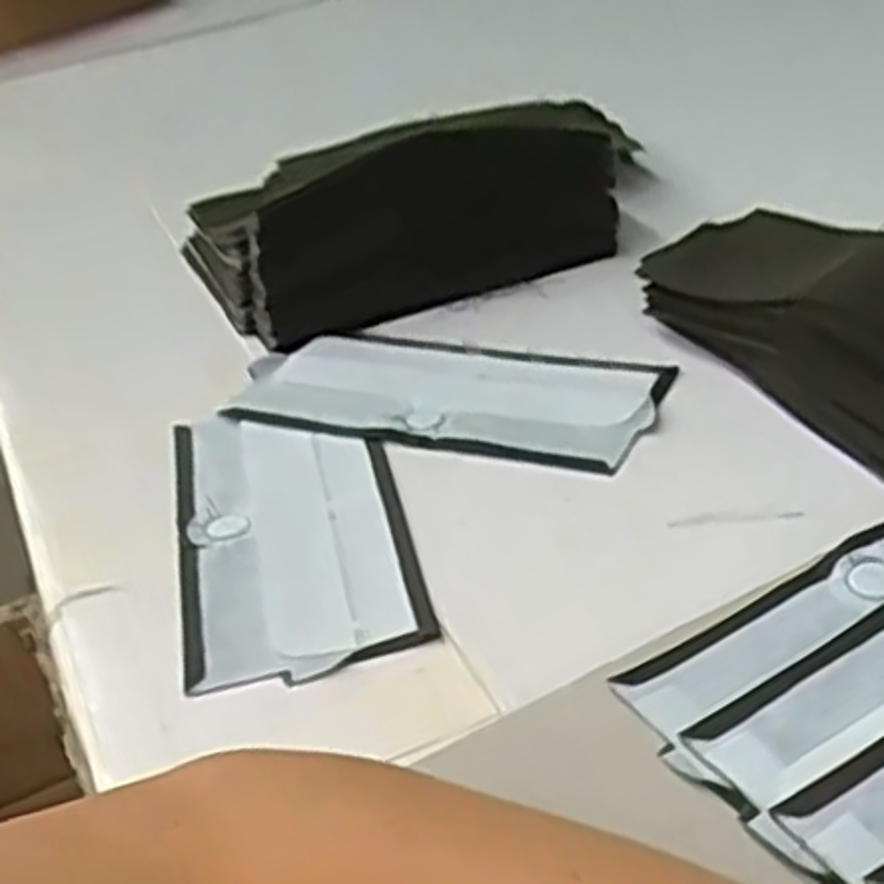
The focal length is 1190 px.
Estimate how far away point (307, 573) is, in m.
0.575
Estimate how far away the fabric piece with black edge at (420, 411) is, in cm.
66.5
